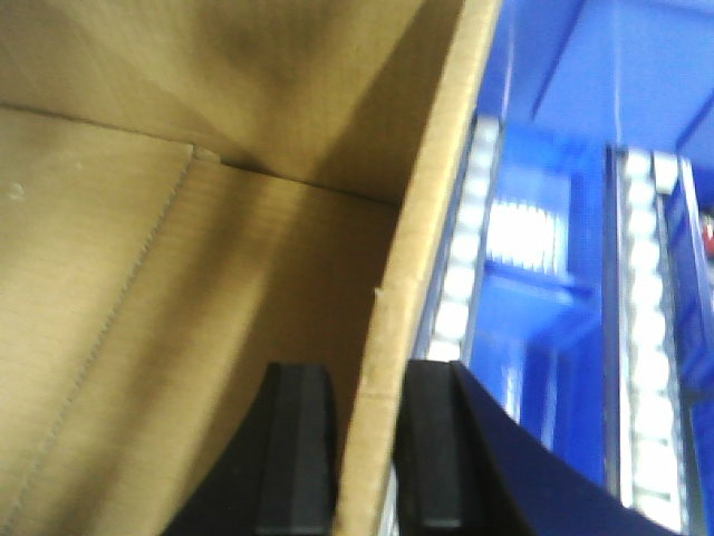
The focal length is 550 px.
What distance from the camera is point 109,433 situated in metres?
0.264

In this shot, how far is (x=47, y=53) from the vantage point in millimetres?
291

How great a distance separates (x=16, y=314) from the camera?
0.289 metres

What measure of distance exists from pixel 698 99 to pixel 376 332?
1.545 feet

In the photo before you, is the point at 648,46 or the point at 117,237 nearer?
the point at 117,237

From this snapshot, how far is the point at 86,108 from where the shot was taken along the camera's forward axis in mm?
330

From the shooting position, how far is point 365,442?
92 millimetres

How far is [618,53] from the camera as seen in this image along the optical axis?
429 mm

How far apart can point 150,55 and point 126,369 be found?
15.7 centimetres

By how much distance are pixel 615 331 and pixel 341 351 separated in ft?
0.885

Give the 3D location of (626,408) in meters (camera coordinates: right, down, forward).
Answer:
(0.193, 0.113, 0.396)

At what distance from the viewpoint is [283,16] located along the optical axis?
0.233m

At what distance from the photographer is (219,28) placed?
0.247m

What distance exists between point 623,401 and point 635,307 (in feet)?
0.288

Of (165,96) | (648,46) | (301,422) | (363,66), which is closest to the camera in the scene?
(301,422)

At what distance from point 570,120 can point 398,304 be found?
0.472 metres

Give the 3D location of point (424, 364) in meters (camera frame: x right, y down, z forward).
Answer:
(0.013, 0.023, 0.108)

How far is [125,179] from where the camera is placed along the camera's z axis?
0.330m

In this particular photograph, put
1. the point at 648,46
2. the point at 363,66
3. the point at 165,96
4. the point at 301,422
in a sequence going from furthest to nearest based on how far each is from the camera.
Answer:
the point at 648,46, the point at 165,96, the point at 363,66, the point at 301,422

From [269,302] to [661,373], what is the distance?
12.02 inches

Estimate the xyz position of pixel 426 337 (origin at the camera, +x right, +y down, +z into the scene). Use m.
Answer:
(0.053, 0.065, 0.409)

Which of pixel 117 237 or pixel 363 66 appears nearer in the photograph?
pixel 363 66

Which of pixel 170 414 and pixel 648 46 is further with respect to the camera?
pixel 648 46
